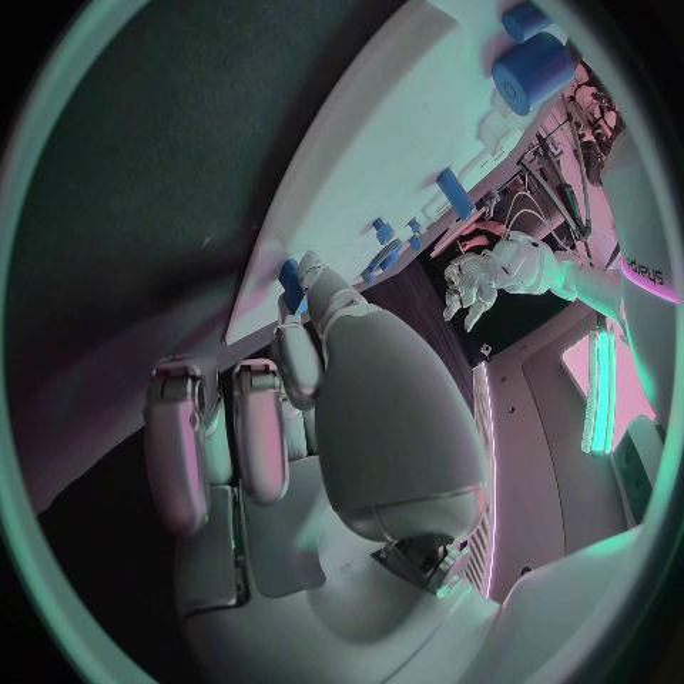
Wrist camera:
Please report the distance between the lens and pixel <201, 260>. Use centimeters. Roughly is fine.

8 centimetres.

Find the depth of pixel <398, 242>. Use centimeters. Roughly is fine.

26 centimetres.

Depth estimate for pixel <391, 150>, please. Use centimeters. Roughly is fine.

7 centimetres.

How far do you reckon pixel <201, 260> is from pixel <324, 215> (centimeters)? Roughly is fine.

6 centimetres.

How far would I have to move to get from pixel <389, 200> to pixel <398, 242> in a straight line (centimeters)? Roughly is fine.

17 centimetres.

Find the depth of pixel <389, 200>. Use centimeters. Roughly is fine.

11 centimetres.

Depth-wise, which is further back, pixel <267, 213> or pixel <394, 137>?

Pixel <267, 213>.

